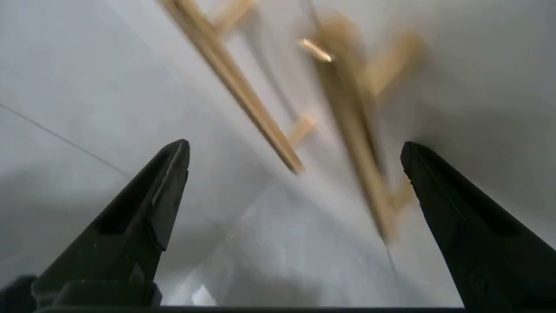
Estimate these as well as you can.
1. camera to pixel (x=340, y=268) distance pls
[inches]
Along the camera's viewing axis, pixel (x=340, y=268) is 27 inches out.
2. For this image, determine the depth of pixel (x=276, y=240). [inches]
From where the picture was taken, pixel (x=276, y=240) is about 31 inches away.
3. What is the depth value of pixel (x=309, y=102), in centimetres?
From the viewpoint of this photo, pixel (x=309, y=102) is 19 centimetres away.
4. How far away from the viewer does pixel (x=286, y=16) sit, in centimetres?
In this image, the depth of pixel (x=286, y=16) is roughly 13 centimetres.
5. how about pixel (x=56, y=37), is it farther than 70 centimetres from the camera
no
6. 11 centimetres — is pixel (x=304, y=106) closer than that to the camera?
no
